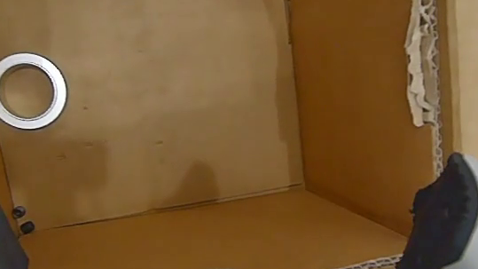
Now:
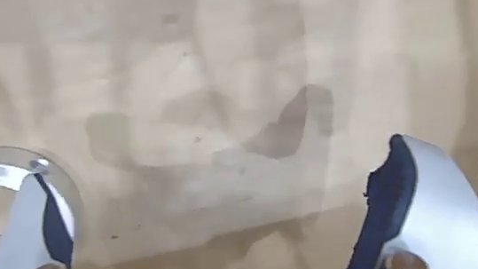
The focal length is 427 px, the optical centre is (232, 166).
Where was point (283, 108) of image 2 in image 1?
[184, 40]
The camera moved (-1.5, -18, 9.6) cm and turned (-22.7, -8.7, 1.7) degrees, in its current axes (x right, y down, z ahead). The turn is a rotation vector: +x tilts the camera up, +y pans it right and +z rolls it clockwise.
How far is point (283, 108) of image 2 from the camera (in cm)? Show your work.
Match in image 1: (184, 40)
Lens distortion: small
Without the rotation = (184, 40) rotated by (22.7, 8.7, -1.7) degrees = (239, -179)
Shift in y = -179 - 108 = -287 px
Pixels from centre = -179 - 166 = -345 px
Depth = (focal length × move down - pixels from centre × move ahead) / shift = (427 × (-18) - (-345) × 9.6) / (-287) = (-7686 - (-3312)) / (-287) = -4374 / (-287) = 15.2 cm
